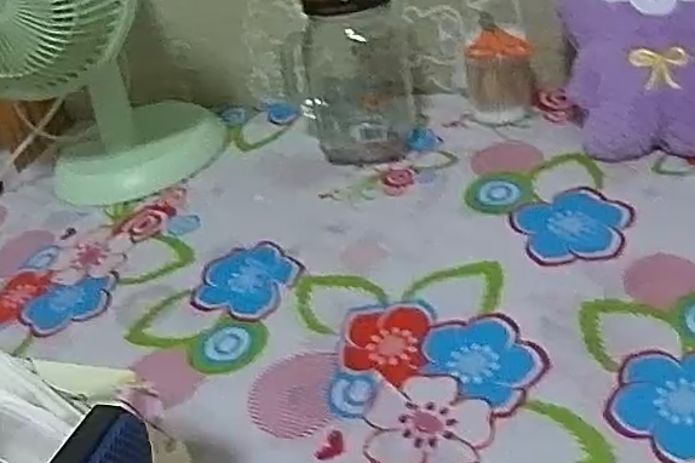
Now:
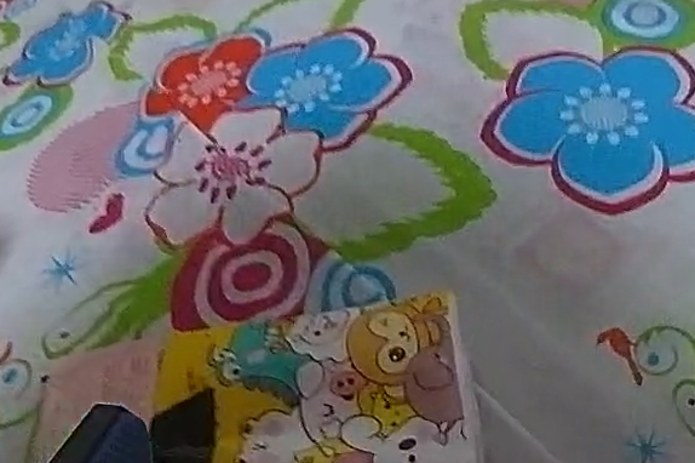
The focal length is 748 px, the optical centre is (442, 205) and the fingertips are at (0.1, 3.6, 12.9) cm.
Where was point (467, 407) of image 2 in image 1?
out of view
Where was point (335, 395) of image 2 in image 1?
out of view
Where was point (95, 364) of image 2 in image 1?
out of view
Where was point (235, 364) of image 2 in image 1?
out of view
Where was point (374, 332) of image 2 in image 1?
out of view
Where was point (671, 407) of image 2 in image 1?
out of view
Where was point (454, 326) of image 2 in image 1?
out of view
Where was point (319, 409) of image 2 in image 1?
out of view
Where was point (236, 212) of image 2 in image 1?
[438, 458]
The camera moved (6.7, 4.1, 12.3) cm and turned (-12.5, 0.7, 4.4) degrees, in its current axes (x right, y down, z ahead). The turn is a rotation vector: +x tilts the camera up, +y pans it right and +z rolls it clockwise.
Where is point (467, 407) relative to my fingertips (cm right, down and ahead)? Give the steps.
Match in image 1: out of view, so can't triangulate
Depth ~ 15.4 cm
Right of the camera = (x - centre x) * depth / focal length = (467 - 442) * 15.4 / 748 = 0.5 cm
Down from the camera = (y - centre y) * depth / focal length = (407 - 205) * 15.4 / 748 = 4.2 cm
From the fingertips = (right, down, depth) - fingertips = (0.5, 4.2, 15.4) - (0.1, 3.6, 12.9) = (0.4, 0.6, 2.5) cm
If I closed now, would that point be between the fingertips? no
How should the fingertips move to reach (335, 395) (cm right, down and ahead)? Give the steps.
Match in image 1: out of view, so can't triangulate
Depth ~ 15.6 cm
Right of the camera ~ -2.3 cm
Down from the camera ~ 4.1 cm
From the fingertips = (right, down, depth) - fingertips = (-2.3, 4.1, 15.6) - (0.1, 3.6, 12.9) = (-2.4, 0.5, 2.7) cm
If I closed now, would that point be between the fingertips? no
